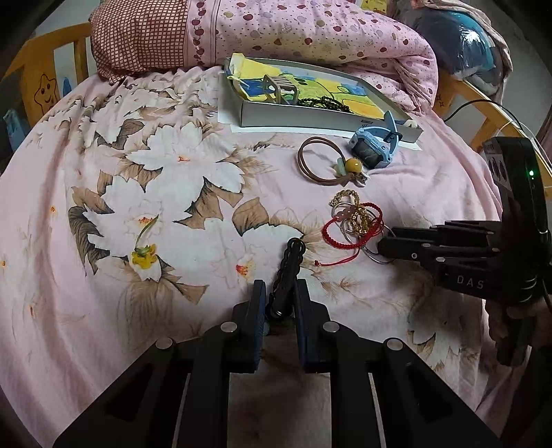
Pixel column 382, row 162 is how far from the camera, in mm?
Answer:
223 mm
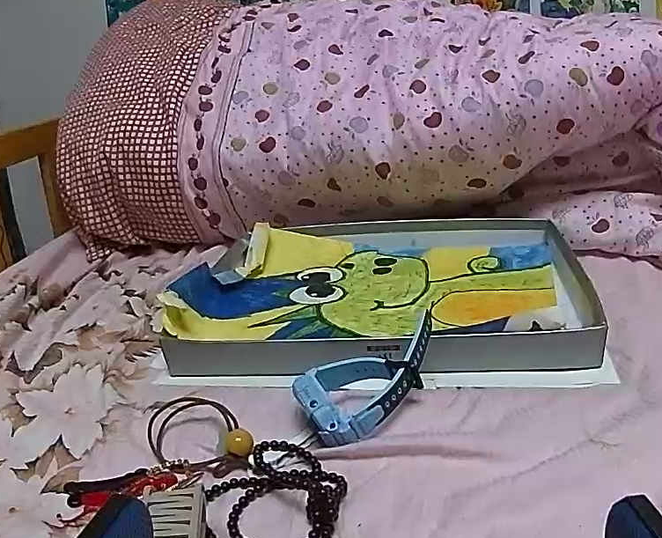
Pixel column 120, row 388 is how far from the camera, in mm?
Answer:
405 mm
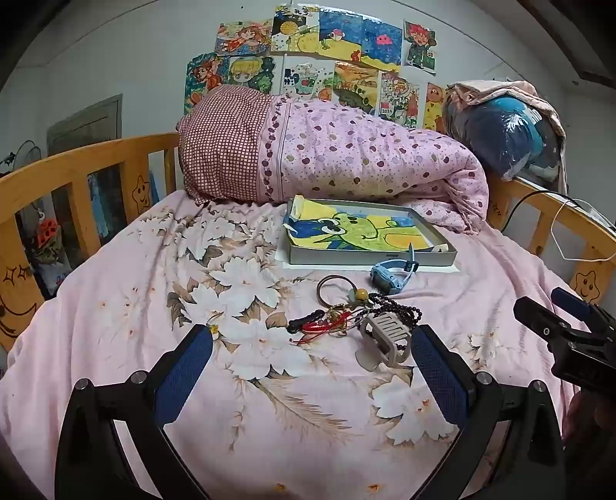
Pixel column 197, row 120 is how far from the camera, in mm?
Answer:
547 mm
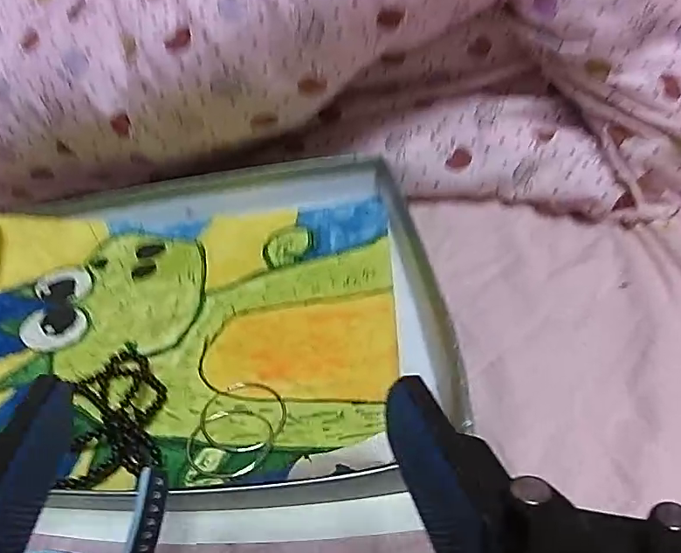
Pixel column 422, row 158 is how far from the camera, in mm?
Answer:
389 mm
